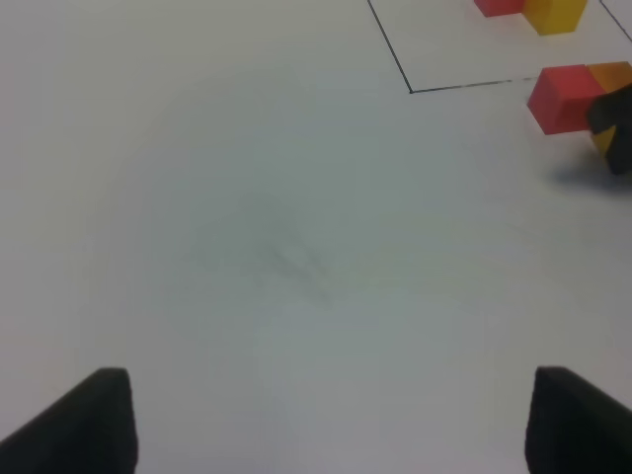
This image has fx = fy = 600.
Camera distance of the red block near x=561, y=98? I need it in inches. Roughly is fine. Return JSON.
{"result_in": 15}

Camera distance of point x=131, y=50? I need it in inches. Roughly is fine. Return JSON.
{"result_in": 17}

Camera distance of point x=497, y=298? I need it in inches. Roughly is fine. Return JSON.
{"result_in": 13}

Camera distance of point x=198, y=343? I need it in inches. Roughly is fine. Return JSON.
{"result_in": 12}

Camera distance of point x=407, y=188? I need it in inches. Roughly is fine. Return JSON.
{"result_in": 15}

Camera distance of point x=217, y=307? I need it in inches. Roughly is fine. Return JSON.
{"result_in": 12}

